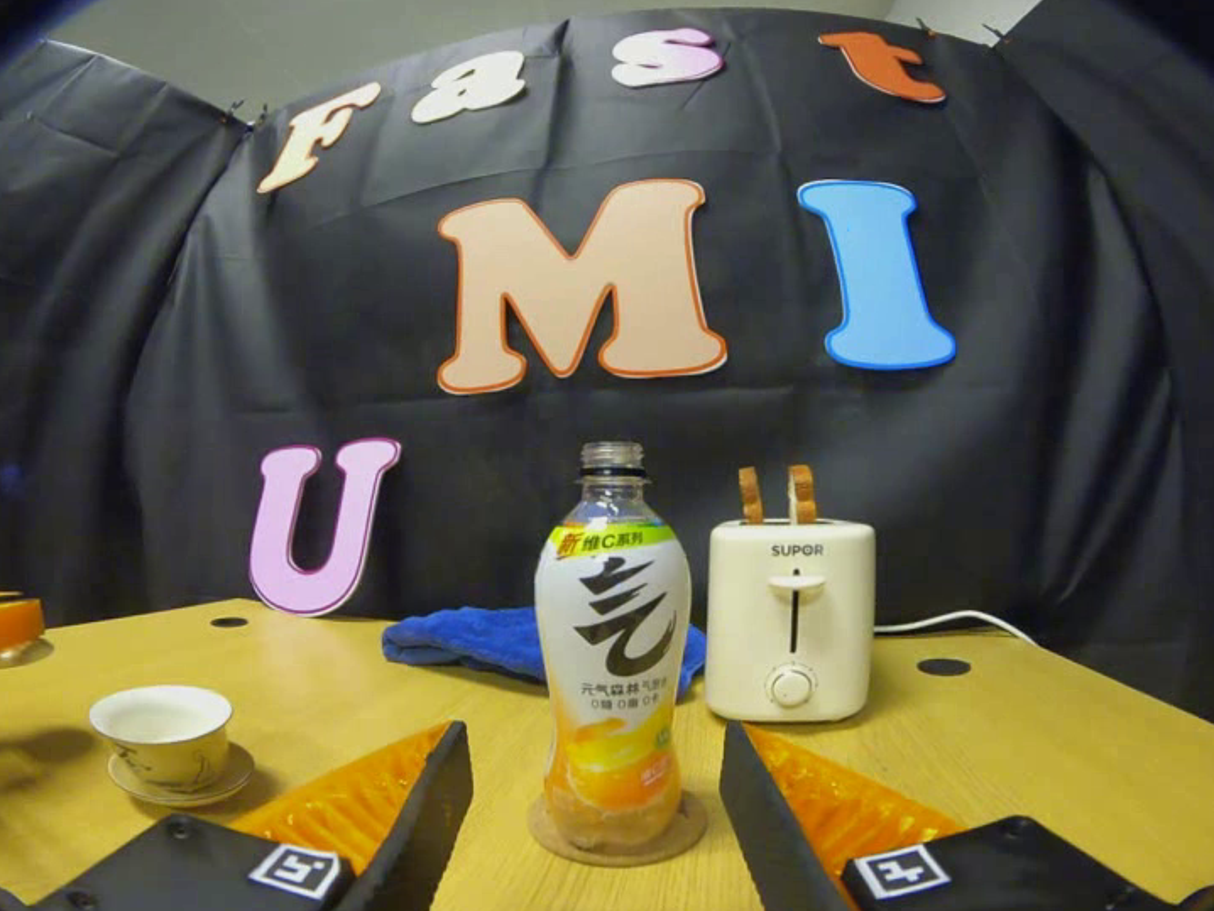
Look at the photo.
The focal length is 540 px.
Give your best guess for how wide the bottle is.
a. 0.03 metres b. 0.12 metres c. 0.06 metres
c. 0.06 metres
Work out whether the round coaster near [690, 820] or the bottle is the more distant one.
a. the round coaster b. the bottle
a. the round coaster
